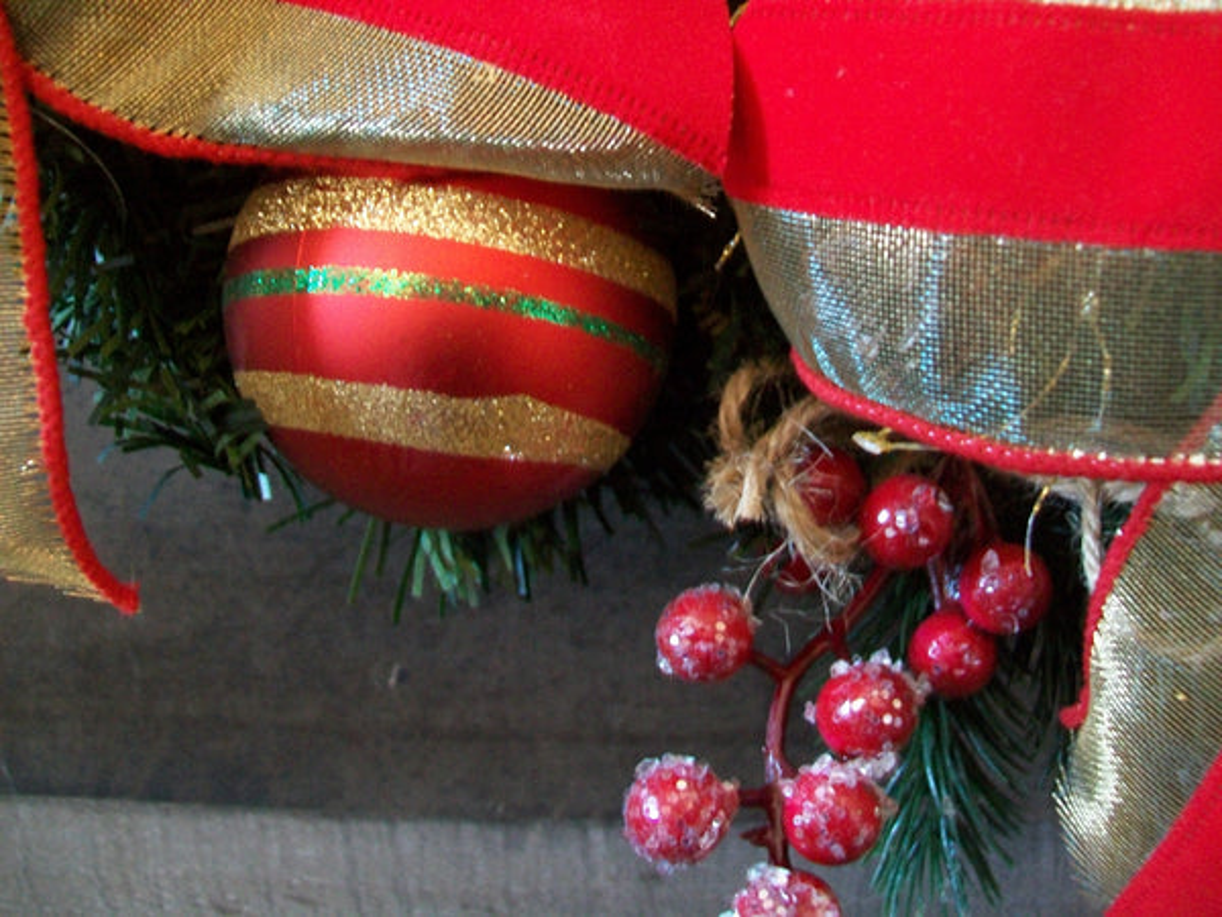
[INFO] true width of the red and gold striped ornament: 6 cm.
